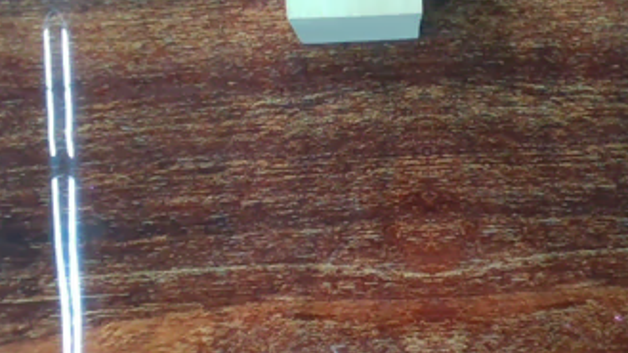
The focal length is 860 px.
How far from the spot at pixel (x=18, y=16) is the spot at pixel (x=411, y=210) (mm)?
211 mm or so.

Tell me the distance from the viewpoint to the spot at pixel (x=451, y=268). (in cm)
41.6 cm.

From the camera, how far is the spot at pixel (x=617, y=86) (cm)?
41.3 cm from the camera.

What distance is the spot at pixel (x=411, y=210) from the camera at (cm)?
Maybe 41.8 cm.

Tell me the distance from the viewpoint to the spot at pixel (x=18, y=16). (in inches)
It's roughly 17.0 in from the lens.

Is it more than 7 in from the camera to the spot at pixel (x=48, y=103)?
yes

